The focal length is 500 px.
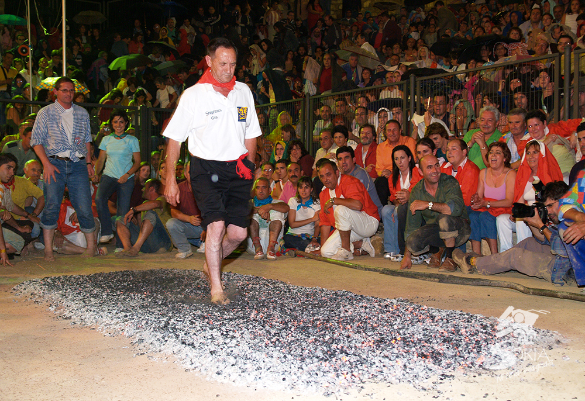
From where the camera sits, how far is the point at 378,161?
7516 millimetres

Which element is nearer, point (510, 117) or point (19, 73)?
point (510, 117)

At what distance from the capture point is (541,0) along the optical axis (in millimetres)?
10312

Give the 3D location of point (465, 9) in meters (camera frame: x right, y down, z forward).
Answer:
(4.15, -4.56, 12.04)

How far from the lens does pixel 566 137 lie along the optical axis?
19.8 feet

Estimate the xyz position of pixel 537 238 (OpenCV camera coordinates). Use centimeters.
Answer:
(238, 37, 491)

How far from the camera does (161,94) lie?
1173 centimetres

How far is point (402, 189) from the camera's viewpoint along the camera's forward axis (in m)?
6.18

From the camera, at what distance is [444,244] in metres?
5.70

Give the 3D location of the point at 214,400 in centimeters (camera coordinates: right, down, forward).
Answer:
(-36, 91, 230)

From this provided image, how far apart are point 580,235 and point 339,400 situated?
9.16 ft

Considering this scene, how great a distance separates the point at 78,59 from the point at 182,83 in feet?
11.9

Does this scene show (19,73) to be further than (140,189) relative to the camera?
Yes

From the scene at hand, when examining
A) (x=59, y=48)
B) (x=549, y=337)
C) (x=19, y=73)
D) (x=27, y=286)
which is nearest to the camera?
(x=549, y=337)

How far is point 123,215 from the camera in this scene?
292 inches

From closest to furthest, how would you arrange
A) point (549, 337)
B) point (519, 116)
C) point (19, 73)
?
point (549, 337) < point (519, 116) < point (19, 73)

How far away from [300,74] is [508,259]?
338 inches

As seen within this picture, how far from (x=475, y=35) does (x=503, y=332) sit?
864 centimetres

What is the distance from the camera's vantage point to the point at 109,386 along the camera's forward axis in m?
2.47

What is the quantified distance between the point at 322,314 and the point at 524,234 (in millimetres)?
3111

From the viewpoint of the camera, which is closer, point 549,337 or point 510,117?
point 549,337

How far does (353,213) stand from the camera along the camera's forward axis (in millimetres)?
6527

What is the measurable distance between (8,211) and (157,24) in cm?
995
